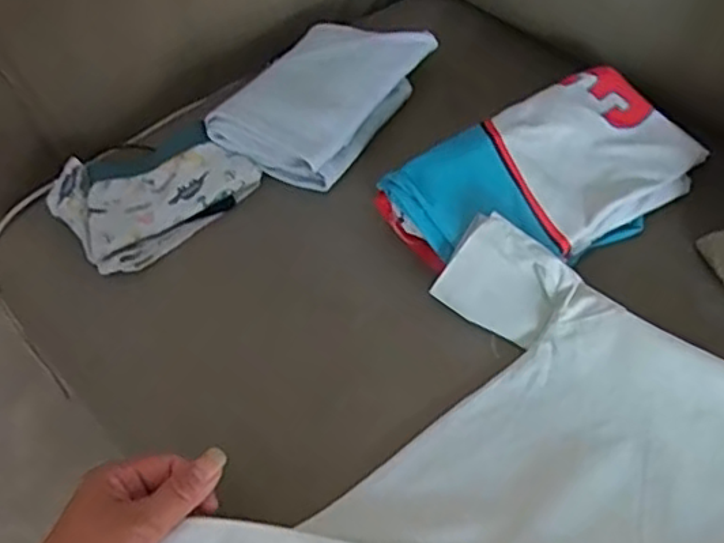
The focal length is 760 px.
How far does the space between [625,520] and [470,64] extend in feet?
1.485

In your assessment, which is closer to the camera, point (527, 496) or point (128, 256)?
point (527, 496)

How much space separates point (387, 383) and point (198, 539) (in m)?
0.185

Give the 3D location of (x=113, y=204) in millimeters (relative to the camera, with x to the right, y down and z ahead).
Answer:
(-203, -54, 625)

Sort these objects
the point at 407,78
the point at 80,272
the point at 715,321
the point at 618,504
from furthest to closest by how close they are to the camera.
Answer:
the point at 407,78, the point at 80,272, the point at 715,321, the point at 618,504

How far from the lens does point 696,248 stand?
2.030 ft

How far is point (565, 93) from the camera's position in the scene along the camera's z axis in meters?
0.667

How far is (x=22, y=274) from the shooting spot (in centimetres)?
66.3

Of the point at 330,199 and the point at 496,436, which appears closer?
the point at 496,436

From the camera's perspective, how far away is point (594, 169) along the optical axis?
0.626m

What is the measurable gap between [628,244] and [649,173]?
63 millimetres

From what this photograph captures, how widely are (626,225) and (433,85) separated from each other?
0.762 ft

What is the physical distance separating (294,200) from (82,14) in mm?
236

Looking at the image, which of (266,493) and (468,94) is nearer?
(266,493)

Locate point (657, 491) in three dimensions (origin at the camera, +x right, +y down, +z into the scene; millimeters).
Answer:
(192, 143, 490)

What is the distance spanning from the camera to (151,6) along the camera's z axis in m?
0.683

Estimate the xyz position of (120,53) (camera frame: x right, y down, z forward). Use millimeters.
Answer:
(-216, -195, 686)

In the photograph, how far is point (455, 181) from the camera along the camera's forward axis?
604 mm

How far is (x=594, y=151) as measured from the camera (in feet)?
2.093

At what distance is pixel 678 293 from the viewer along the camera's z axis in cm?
59.2

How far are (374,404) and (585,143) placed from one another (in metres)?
0.289

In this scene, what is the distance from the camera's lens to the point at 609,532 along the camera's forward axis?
1.560 feet

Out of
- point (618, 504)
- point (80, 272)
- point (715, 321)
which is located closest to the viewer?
point (618, 504)
